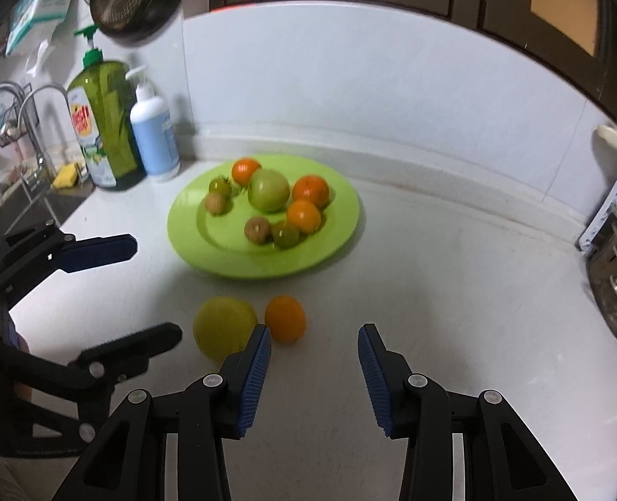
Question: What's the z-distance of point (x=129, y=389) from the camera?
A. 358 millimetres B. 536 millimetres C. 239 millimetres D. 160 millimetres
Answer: D.

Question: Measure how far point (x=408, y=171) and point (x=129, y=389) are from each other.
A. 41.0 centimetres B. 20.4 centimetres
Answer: A.

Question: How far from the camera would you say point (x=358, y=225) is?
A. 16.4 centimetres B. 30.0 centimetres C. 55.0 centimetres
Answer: B.

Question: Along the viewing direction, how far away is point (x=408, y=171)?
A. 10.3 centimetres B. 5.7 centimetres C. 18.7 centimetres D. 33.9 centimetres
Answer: D.

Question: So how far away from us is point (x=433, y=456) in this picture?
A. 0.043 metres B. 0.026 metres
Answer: A.

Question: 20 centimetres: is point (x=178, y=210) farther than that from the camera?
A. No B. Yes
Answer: B.

